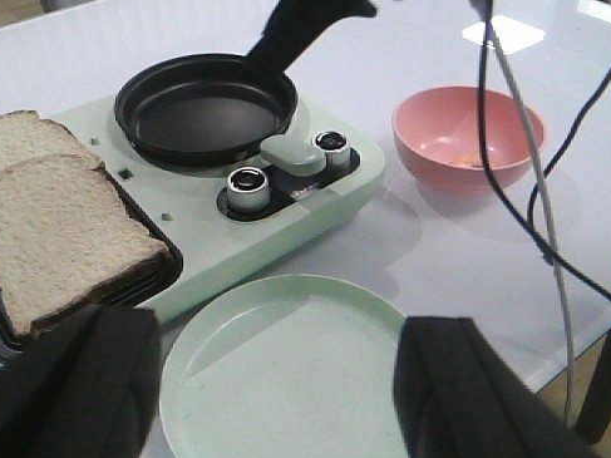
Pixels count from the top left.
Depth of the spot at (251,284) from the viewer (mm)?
467 millimeters

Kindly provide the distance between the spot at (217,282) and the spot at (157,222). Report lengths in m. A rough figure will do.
0.07 meters

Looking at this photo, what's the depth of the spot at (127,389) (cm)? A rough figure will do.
9 centimeters

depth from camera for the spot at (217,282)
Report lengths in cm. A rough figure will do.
45 centimeters

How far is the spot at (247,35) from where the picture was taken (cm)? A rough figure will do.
81 centimeters

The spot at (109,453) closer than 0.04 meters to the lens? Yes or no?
no

